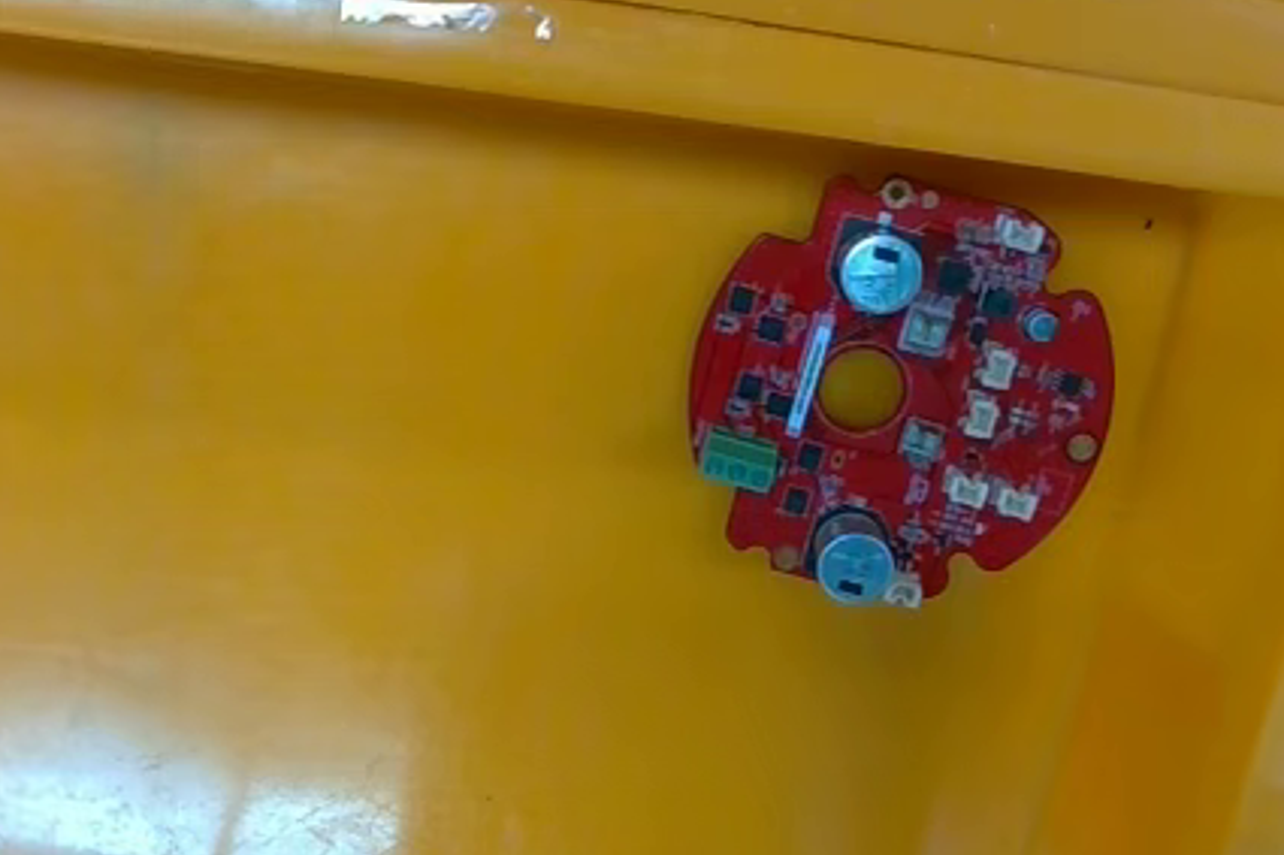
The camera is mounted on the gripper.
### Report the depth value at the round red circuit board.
about 263 mm

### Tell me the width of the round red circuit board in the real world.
about 91 mm

